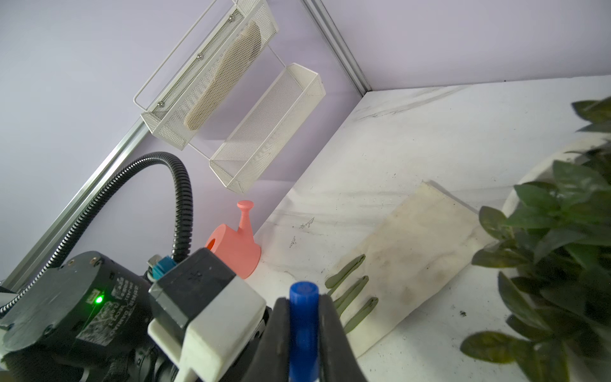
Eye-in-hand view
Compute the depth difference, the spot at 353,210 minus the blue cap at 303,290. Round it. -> 14 inches
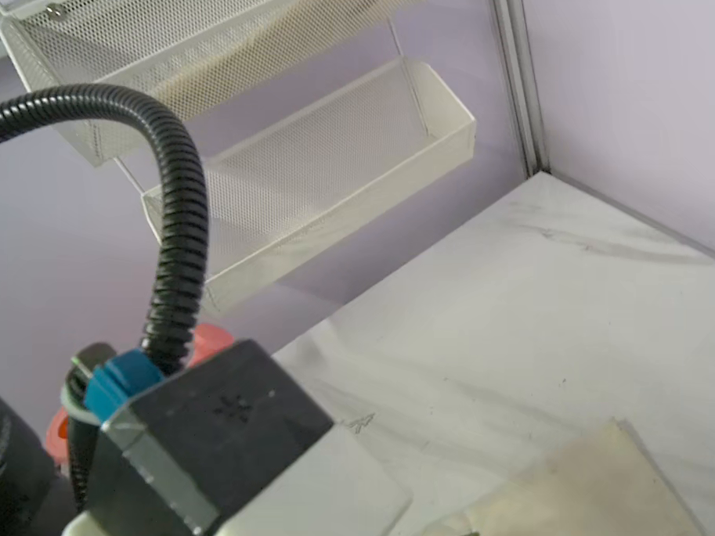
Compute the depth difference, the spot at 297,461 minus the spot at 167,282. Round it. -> -1 inch
